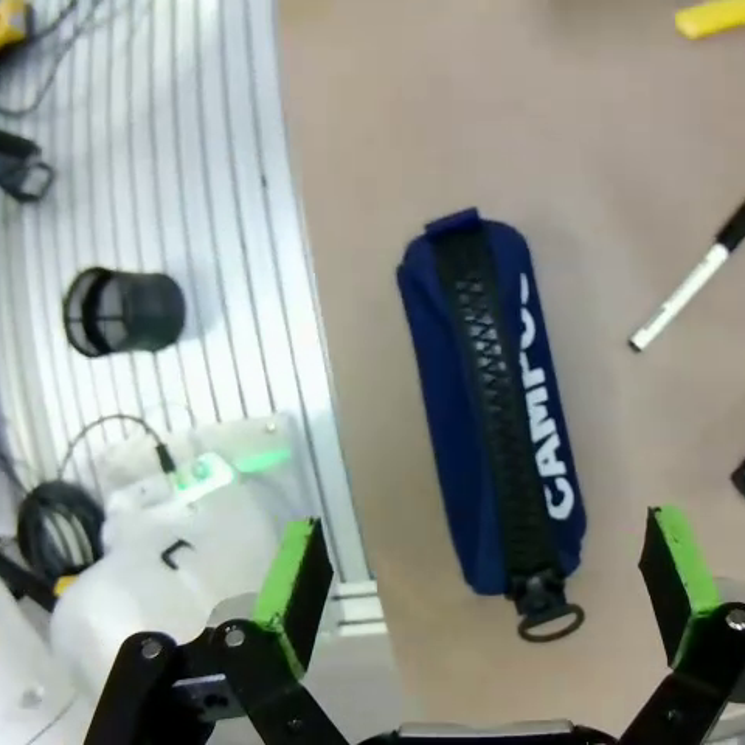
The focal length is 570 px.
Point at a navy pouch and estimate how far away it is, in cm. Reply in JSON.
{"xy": [516, 512], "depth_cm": 27.9}
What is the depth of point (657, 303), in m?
0.344
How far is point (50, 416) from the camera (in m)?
0.544
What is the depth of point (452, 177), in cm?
34.6
